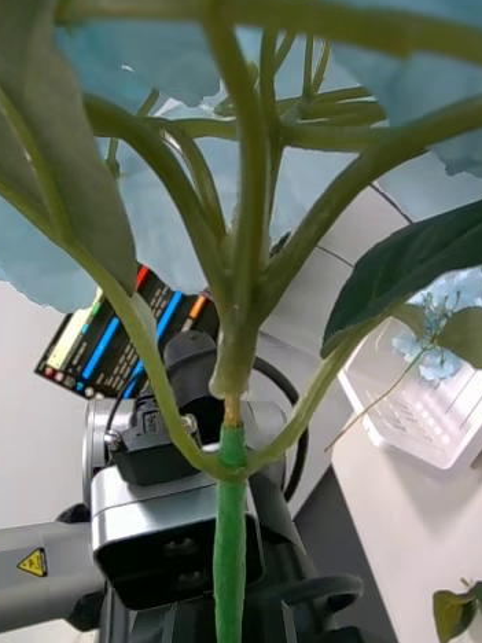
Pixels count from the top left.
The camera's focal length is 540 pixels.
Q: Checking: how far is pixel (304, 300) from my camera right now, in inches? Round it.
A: 94in
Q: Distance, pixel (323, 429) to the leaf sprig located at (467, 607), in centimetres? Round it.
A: 208cm
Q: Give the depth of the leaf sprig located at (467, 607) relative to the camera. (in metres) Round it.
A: 0.56m
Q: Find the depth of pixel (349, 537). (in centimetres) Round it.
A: 225cm
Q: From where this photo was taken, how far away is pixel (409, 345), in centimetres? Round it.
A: 83cm
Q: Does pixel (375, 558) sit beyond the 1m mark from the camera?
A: nope
